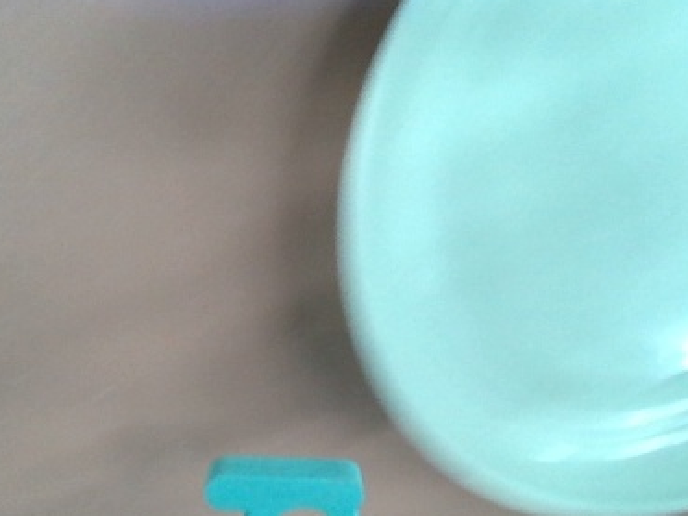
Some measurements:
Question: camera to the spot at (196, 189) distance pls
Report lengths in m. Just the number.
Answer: 0.183

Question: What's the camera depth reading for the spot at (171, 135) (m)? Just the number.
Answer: 0.177

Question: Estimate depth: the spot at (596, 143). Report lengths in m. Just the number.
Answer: 0.195

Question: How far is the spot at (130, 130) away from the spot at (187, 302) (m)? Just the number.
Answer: 0.047

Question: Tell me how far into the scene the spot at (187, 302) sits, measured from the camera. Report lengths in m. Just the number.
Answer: 0.193

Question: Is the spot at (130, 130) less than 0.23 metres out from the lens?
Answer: Yes.

